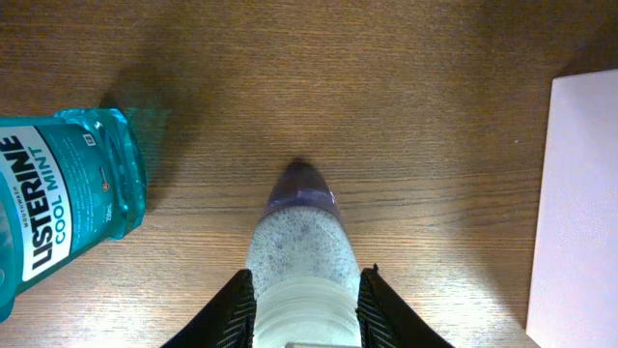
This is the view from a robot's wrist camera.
Input: I'd like the distance from the camera to point column 511, row 33. No need to be exact.
Output: About 20 cm
Input: I'd like the distance from the camera to point column 88, row 208. No need to be exact.
Output: About 15 cm
Input: I'd like the distance from the camera to point column 517, row 250. No need to be exact.
Output: About 23 cm
Input: I'd like the distance from the camera to point column 243, row 171. No need to be exact.
Output: About 21 cm
